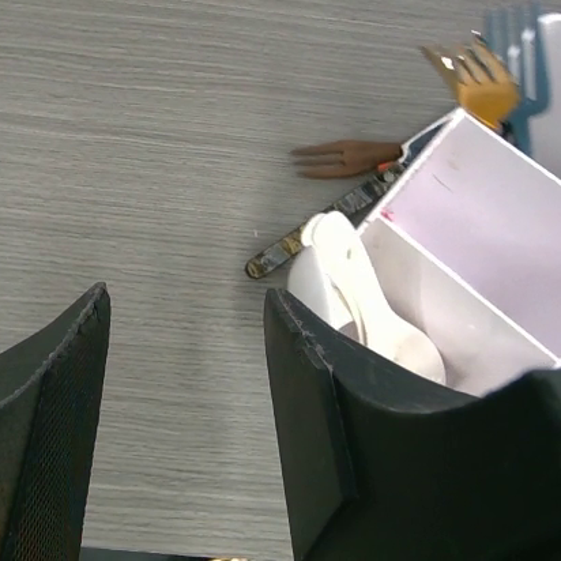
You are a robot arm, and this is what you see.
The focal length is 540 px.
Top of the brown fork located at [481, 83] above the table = 12.0 centimetres
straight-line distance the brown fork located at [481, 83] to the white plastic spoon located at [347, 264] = 9.2 centimetres
